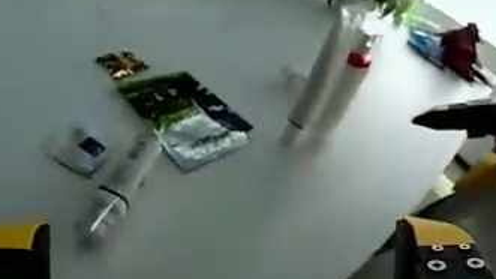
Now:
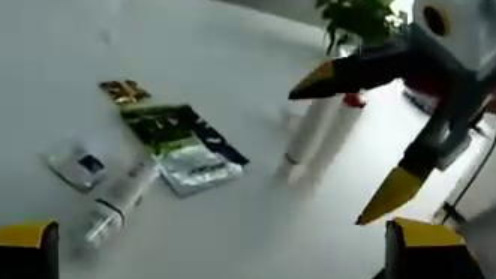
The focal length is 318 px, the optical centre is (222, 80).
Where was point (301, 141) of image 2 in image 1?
[306, 104]
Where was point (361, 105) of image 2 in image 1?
[367, 65]
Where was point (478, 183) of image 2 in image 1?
hidden
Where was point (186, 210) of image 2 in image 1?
[192, 186]
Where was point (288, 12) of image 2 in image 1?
out of view
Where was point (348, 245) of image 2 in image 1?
[358, 209]
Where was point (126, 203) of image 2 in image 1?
[129, 186]
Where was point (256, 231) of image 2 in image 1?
[264, 202]
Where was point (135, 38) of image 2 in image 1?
[129, 6]
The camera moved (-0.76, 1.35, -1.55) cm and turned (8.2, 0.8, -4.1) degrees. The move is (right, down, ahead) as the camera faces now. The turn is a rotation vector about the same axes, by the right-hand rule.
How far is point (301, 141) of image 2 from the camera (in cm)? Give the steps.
In image 1: (306, 104)
Lens distortion: small
Without the rotation = (306, 104) rotated by (-8.2, -0.8, 4.1) degrees = (300, 156)
Shift in y = 156 − 141 = 15 px
Pixels from centre = 156 − 80 = 76 px
Depth = (focal length × move down − pixels from centre × move ahead) / shift = (318 × 1.35 − 76 × (-1.55)) / 15 = (429.3 − (-117.8)) / 15 = 547.1 / 15 = 36.5 cm
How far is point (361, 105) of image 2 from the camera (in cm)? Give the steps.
In image 1: (367, 65)
Lens distortion: too large to triangulate
Depth by eye ≈ 37.2 cm
